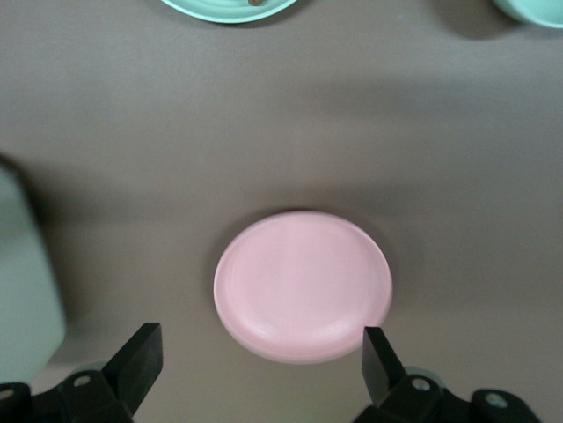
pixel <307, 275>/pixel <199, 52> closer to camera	Pixel <199, 52>
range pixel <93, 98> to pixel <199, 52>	0.11 meters
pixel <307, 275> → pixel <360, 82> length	0.21 meters
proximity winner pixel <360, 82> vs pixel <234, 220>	Pixel <360, 82>
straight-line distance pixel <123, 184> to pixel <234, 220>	0.12 meters
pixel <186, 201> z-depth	0.36 meters
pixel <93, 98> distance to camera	0.32 meters
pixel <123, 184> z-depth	0.35 meters
